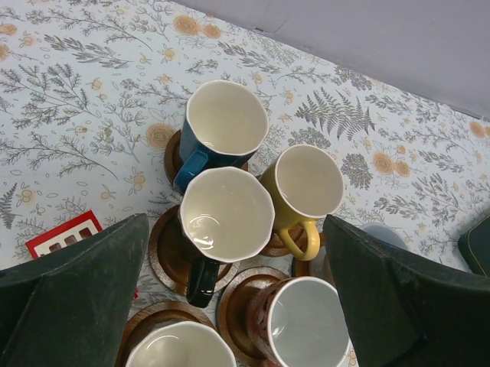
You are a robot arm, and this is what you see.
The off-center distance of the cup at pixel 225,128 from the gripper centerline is 14 mm to the left.
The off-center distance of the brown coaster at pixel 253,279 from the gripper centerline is 18 mm to the right.
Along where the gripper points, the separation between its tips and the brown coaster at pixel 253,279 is 61 mm.
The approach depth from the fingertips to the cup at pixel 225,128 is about 174 mm.
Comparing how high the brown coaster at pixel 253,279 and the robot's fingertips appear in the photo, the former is lower.
